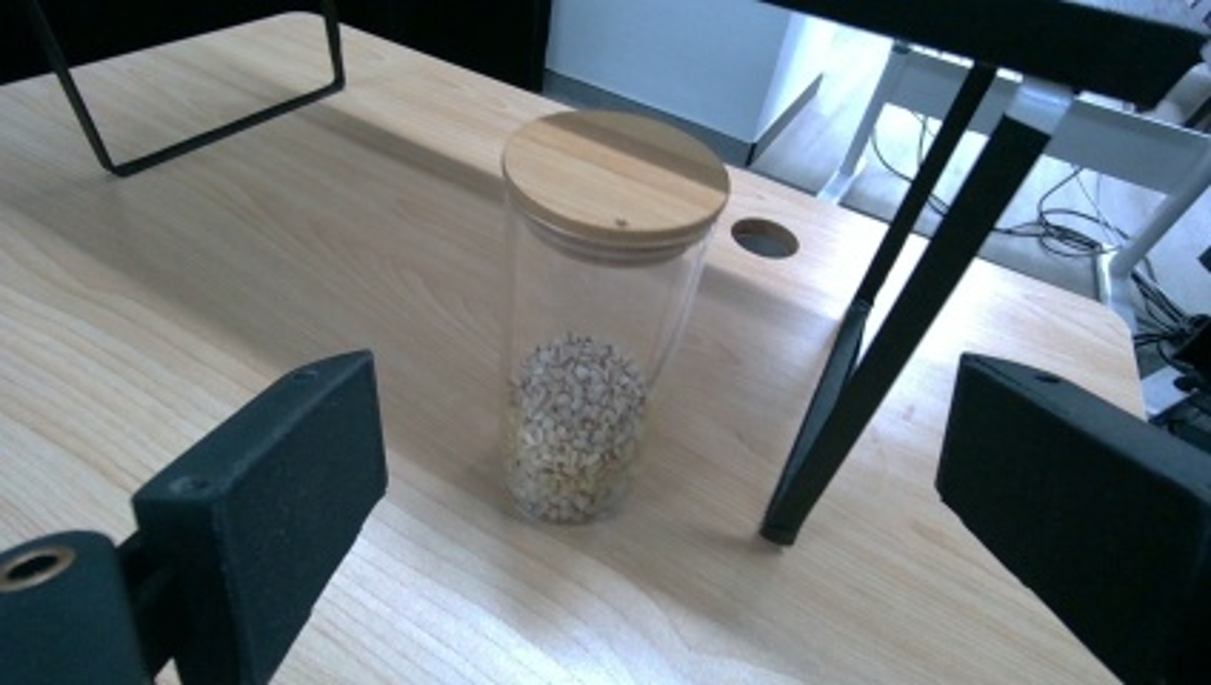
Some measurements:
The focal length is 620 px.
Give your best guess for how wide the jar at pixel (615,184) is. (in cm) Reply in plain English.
Side to side, the width of the jar at pixel (615,184) is about 5.7 cm.

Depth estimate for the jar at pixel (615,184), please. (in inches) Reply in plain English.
The jar at pixel (615,184) lies at roughly 6.9 in from the camera.

